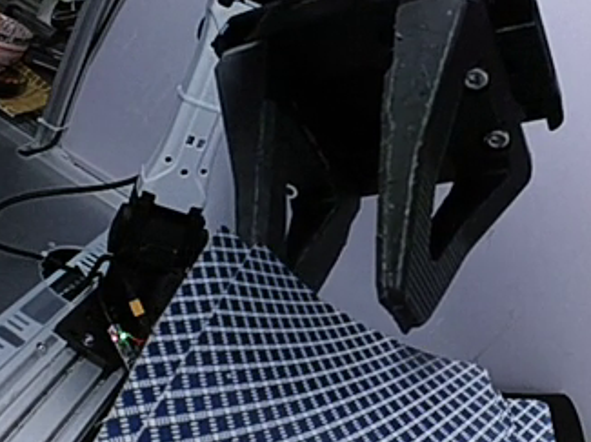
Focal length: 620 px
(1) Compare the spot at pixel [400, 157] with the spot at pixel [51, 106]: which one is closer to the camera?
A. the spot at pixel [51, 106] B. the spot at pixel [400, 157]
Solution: B
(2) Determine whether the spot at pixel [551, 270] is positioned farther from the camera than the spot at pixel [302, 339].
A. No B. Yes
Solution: B
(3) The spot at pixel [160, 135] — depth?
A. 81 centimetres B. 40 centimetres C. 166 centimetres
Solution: A
